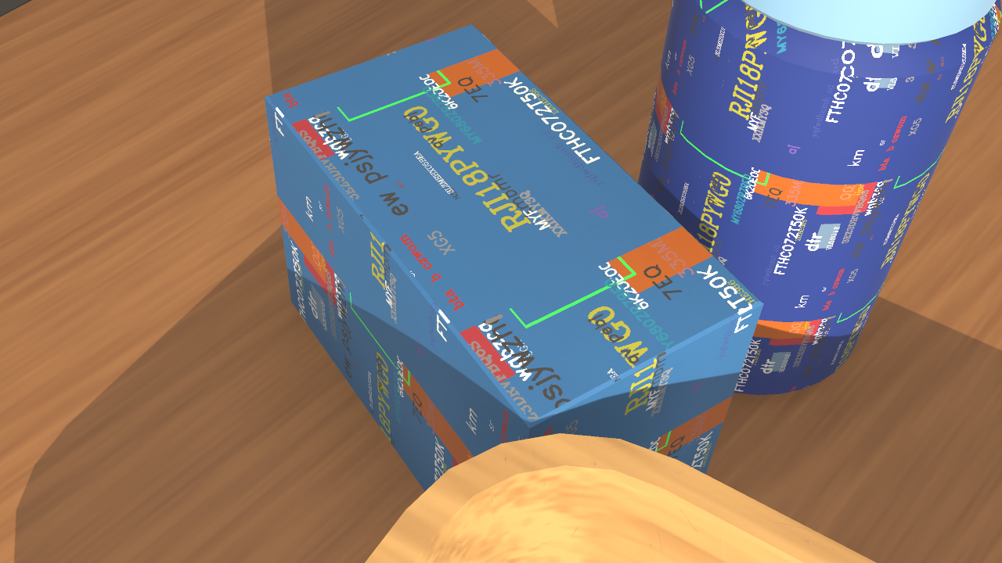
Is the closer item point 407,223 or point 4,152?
point 407,223

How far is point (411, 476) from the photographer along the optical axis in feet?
1.045

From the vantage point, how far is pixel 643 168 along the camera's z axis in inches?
12.59

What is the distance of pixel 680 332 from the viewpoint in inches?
9.84

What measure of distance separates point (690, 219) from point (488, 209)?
5.9 cm

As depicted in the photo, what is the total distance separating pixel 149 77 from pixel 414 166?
0.624ft

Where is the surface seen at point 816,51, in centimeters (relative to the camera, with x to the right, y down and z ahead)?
(6.9, -5.0, 25.0)

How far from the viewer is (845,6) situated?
0.240 m

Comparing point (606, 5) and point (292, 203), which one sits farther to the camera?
point (606, 5)

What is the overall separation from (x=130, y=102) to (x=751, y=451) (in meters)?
0.253

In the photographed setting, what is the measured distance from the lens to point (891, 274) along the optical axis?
1.245 ft

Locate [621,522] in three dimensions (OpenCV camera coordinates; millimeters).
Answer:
(25, 50, 235)

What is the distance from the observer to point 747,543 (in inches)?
8.55

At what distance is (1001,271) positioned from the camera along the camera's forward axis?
383 millimetres

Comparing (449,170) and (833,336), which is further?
(833,336)

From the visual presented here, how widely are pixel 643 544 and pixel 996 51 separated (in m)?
0.322

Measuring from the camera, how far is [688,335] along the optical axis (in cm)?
25.0
